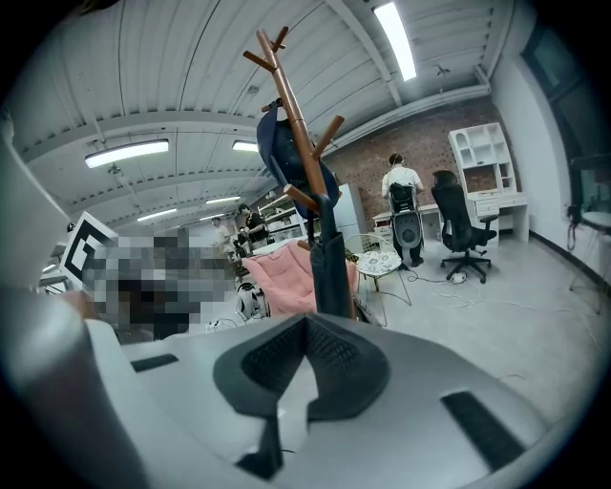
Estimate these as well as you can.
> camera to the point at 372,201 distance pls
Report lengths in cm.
285cm
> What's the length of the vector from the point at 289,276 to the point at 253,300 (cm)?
85cm
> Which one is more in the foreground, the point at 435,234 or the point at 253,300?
the point at 253,300
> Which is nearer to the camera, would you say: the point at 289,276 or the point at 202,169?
the point at 289,276
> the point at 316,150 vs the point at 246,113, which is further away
the point at 246,113
